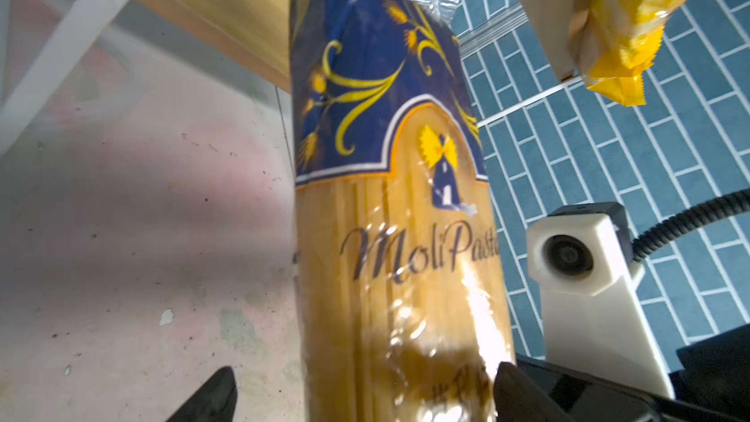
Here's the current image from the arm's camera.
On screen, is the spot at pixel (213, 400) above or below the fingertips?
Below.
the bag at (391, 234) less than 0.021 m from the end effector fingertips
No.
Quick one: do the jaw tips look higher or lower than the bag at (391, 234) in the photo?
Lower.
